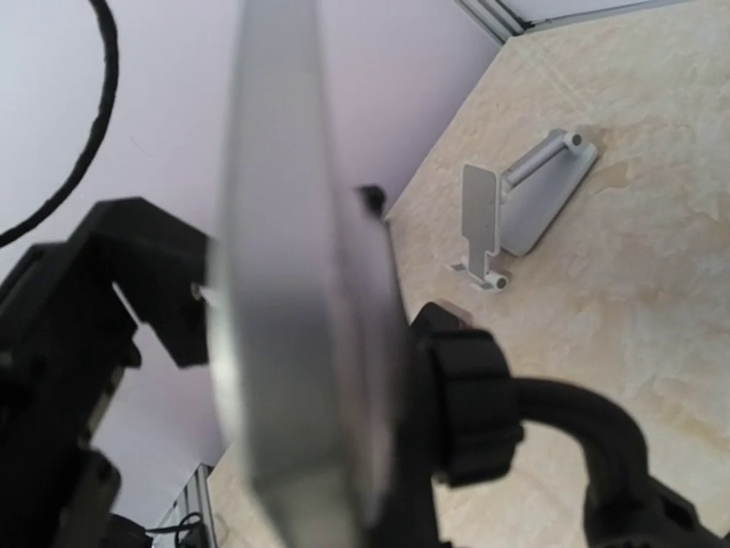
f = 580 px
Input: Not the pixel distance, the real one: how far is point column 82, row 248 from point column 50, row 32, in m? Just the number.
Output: 0.562
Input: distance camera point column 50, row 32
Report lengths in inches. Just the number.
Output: 23.2
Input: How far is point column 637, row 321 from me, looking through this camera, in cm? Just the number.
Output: 32.9
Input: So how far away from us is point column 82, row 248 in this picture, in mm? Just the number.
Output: 171
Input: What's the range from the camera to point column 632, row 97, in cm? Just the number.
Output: 44.3
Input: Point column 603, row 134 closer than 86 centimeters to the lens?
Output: Yes.
